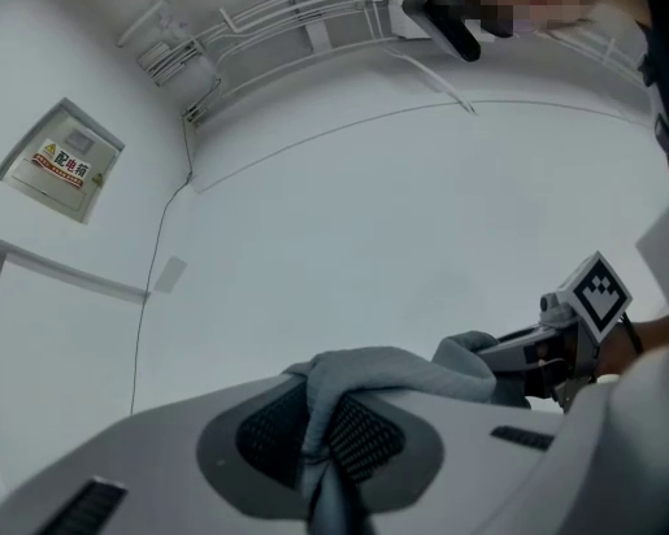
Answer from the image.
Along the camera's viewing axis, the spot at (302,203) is 0.818 m out.
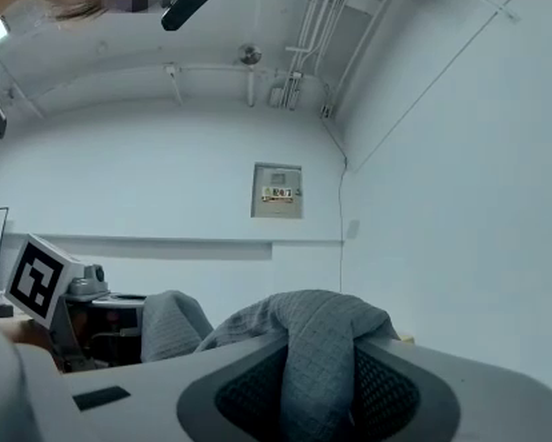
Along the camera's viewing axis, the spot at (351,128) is 1.938 m out.
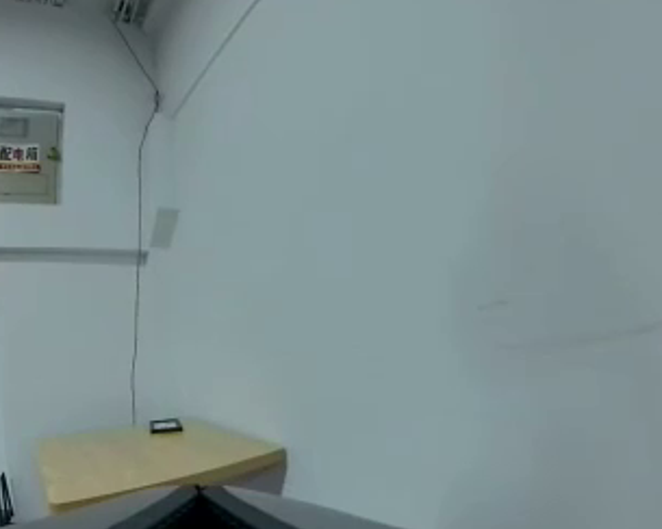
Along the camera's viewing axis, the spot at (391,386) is 0.658 m out.
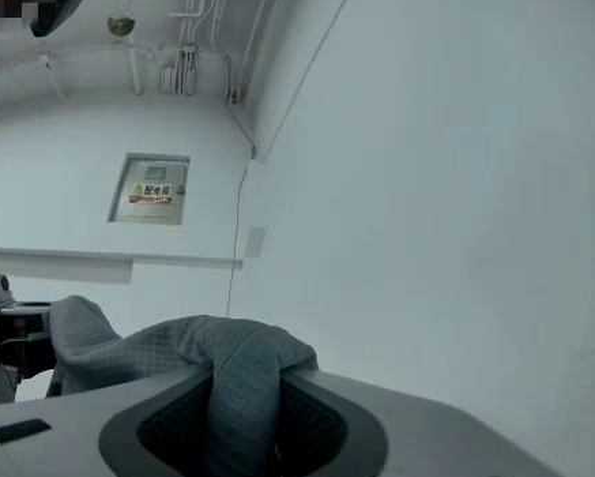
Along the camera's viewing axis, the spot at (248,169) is 1.354 m out.
